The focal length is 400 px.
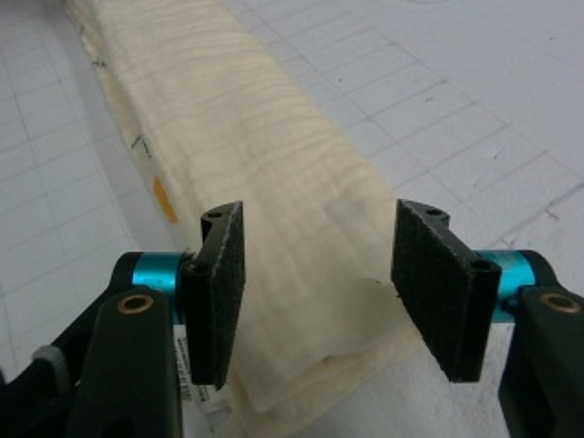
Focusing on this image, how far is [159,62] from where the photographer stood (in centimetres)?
18.2

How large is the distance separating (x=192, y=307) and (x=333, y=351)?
43 mm

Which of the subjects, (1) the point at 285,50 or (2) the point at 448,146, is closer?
(2) the point at 448,146

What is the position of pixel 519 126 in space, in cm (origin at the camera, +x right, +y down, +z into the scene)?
(10.2, -4.2, 18.1)

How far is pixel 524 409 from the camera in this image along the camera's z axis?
0.07 metres

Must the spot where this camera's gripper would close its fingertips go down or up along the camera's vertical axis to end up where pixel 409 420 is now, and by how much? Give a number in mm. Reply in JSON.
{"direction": "down", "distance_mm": 52}

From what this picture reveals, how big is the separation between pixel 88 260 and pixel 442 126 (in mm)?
161

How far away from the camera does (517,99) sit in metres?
0.19

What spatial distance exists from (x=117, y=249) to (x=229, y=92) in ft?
0.26

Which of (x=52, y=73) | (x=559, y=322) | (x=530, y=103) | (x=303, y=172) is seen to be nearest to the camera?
(x=559, y=322)

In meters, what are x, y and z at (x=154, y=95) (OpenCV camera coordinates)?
(-0.060, -0.053, 0.169)

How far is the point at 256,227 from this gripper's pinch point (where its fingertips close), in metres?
0.02

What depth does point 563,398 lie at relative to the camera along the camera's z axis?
0.05 m

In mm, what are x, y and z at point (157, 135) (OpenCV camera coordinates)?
(-53, -33, 154)

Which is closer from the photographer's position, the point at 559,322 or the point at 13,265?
the point at 559,322

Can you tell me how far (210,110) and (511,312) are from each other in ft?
0.44

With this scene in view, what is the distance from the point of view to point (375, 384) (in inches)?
4.79

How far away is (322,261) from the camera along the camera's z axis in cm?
10.3

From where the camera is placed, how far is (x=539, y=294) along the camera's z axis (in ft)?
0.23

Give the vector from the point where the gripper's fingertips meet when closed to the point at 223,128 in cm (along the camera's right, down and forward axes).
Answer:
(-3.1, -4.1, 4.0)

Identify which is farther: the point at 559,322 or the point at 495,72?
the point at 495,72

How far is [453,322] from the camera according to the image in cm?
7.1

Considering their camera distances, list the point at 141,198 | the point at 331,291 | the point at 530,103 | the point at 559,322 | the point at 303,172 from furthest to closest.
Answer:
the point at 530,103
the point at 141,198
the point at 303,172
the point at 331,291
the point at 559,322

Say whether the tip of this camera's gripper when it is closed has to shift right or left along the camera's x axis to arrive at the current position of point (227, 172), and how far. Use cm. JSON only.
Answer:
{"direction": "left", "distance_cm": 2.7}

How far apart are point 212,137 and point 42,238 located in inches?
3.14

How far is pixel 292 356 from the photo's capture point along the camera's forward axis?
9.7 cm

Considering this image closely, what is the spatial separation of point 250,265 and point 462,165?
110mm
